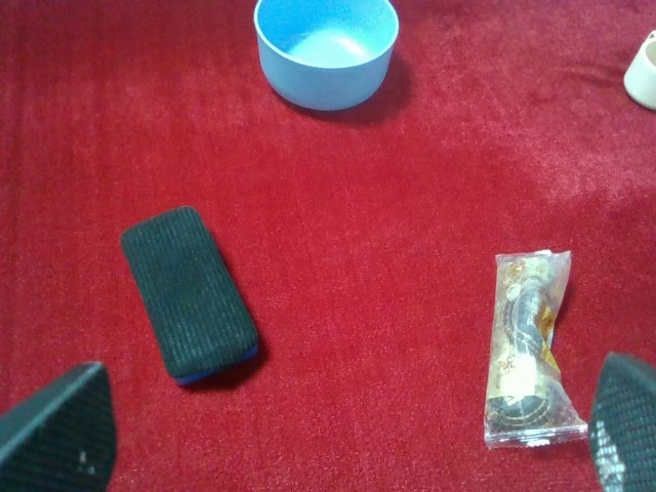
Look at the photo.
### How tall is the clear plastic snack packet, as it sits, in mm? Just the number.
39

